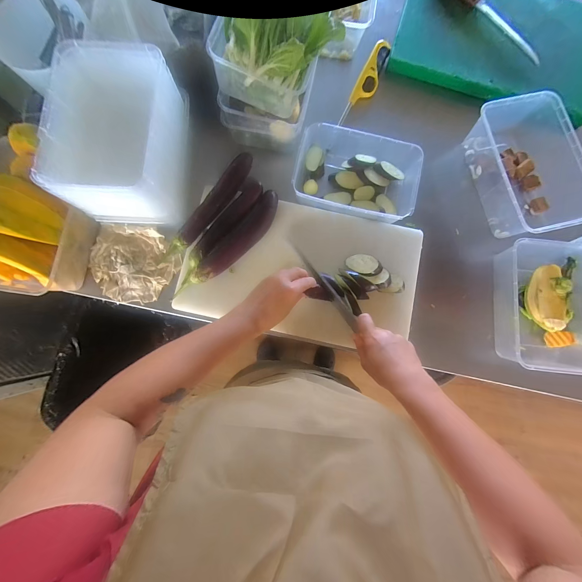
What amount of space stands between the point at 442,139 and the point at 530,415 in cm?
162.5

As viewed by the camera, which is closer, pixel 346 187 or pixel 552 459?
pixel 346 187

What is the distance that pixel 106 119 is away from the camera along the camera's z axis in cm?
41.4

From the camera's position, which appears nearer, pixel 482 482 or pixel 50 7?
pixel 482 482

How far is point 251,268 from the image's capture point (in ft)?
1.551

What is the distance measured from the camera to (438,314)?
1.644 ft

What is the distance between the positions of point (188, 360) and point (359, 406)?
207mm

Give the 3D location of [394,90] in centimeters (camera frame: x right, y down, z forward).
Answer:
(23.0, -44.7, 55.0)

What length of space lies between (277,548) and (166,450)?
4.17 inches

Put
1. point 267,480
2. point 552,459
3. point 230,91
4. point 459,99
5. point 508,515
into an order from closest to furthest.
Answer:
point 267,480, point 508,515, point 230,91, point 459,99, point 552,459

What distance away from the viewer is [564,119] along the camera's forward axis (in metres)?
0.463

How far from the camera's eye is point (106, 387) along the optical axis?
0.939 feet

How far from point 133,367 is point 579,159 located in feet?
2.661

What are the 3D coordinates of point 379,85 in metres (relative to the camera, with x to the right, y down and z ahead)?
(0.194, -0.454, 0.544)

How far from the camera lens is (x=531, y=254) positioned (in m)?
0.504

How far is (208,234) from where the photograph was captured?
1.447 ft

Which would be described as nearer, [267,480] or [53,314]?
[267,480]

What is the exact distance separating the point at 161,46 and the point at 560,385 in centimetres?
122.0

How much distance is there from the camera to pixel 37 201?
0.375m

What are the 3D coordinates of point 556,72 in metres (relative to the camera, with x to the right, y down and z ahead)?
(0.595, -0.490, 0.553)

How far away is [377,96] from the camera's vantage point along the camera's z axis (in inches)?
21.65

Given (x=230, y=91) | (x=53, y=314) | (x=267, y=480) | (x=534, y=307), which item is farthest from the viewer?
(x=53, y=314)

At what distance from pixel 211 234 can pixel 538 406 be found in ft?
6.148
